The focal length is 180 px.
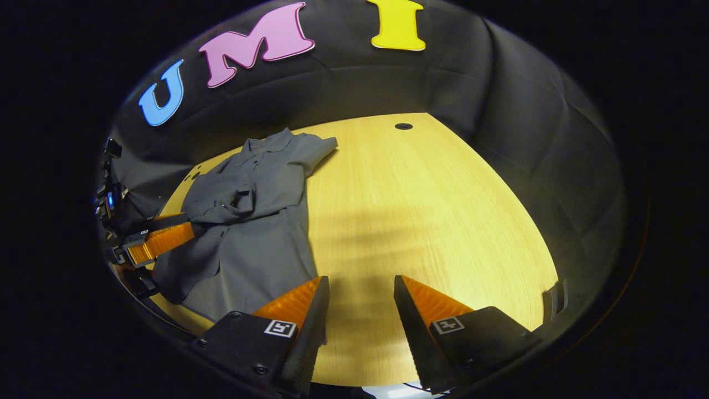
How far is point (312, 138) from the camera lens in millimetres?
462

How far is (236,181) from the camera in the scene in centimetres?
39.5

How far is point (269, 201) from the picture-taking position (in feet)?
0.94

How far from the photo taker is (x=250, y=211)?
275 millimetres

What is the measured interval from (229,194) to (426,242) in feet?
1.10

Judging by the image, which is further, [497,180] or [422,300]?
[497,180]

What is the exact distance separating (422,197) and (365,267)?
0.15 metres

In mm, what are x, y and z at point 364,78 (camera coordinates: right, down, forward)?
(28, -428, 410)

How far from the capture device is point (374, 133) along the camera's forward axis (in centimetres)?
45.7

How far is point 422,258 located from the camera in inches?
8.00

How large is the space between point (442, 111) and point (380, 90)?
244 millimetres

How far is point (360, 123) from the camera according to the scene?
522mm

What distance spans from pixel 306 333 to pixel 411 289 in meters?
0.08

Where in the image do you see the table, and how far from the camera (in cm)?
(432, 222), 23.7 cm

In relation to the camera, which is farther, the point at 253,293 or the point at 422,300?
the point at 253,293

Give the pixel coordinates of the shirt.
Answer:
(249,222)

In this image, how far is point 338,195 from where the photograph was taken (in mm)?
308

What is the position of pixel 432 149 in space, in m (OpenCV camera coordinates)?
(0.179, -0.144, 0.366)

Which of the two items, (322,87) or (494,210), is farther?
(322,87)
